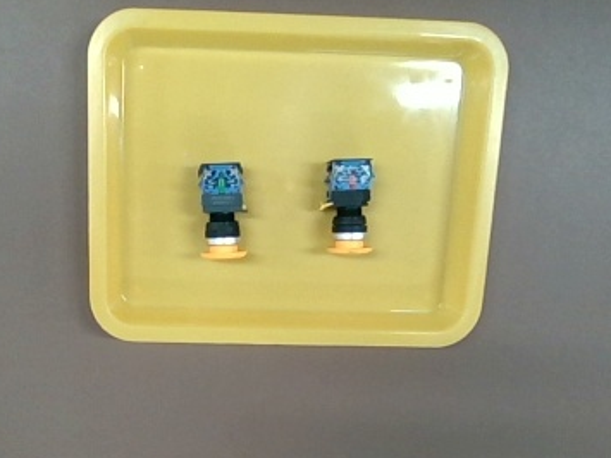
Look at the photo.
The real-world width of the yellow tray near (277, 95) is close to 0.330m.
